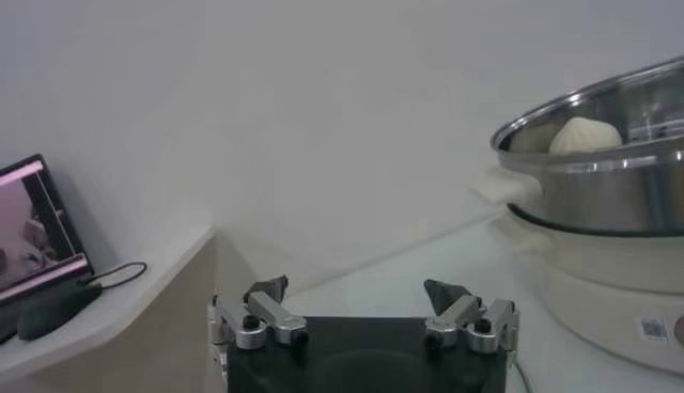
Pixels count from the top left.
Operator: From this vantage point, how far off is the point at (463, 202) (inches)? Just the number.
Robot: 27
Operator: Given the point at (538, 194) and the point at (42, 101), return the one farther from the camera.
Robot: point at (42, 101)
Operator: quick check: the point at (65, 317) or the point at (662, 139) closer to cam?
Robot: point at (662, 139)
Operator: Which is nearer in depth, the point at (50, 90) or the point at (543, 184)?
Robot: point at (543, 184)
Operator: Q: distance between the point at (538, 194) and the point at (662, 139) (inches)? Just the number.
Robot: 4
